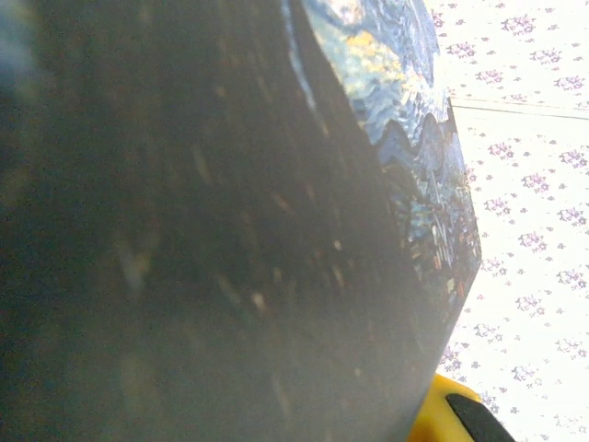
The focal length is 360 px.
What's the distance to the point at 559,193 from the camera position? Measure in cm. Digits only.
62.7
what is distance of the point at 534,390 to the camera
Measure in cm. Digits only.
53.9
From where the camera stands, is the point at 507,356 or the point at 511,146 closer?
point at 507,356
Is the gap between the camera and the point at 553,388 smaller than 100cm? (Y/N)
Y
How far off is the point at 531,282 from whoever took this picture? Measure in cm. Digits only.
59.4
I'm wondering how far the point at 562,99 is from the point at 553,388. Measure in cm. Digits only.
46.5
